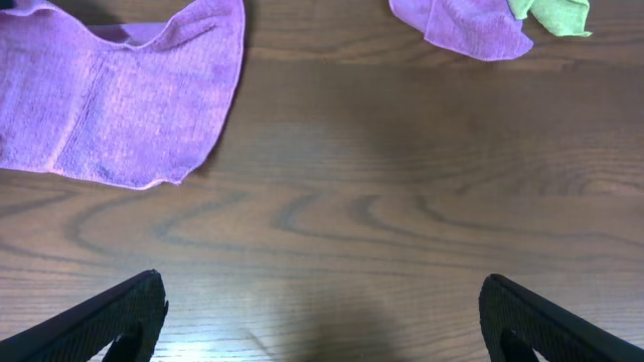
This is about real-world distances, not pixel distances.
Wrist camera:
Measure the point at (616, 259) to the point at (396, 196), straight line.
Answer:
around 28.3 cm
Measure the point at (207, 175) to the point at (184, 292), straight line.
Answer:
around 13.4 cm
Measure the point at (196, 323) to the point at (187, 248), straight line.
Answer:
around 8.1 cm
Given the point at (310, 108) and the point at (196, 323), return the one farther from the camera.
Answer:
the point at (310, 108)
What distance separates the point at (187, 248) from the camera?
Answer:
around 36.9 cm
